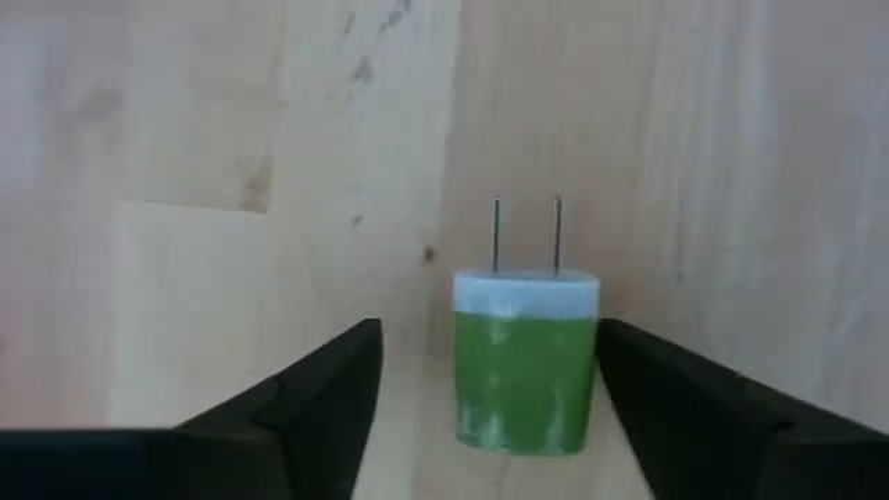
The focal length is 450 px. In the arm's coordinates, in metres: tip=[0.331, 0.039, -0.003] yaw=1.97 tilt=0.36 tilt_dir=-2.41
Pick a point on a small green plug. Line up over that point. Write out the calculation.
Small green plug: at (528, 359)
Where the gripper would land: (489, 332)
Error right in the image ~ 0.009 m
Error up in the image ~ 0.000 m
Image right, in the arm's axes = (cos(yaw), sin(yaw)) = (cos(1.97), sin(1.97)) = (-0.389, 0.921)
Image up, in the arm's axes = (-sin(yaw), cos(yaw)) = (-0.921, -0.389)
Move = error right * image right + error up * image up = 0.009 * (-0.389, 0.921) + 0.000 * (-0.921, -0.389) = (-0.004, 0.008) m
Goal = tip + move = (0.331, 0.039) + (-0.004, 0.008) = (0.327, 0.047) m
Length of the move = sqrt((-0.004)**2 + 0.008**2) = 0.009 m
Lined up to begin with (within 0.02 m)? 0.009 < 0.02, so yes
